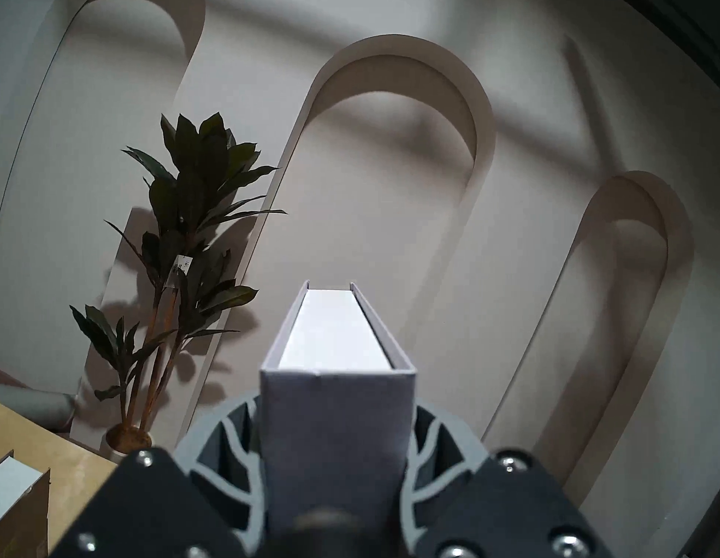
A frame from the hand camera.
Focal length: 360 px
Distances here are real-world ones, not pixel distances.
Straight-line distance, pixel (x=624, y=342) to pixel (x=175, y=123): 245 centimetres.
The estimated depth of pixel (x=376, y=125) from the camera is 160 centimetres.
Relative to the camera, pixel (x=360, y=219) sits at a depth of 164 centimetres.
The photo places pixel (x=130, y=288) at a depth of 137 centimetres.
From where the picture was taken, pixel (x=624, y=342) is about 187 centimetres away.
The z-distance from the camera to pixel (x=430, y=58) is 152 centimetres.
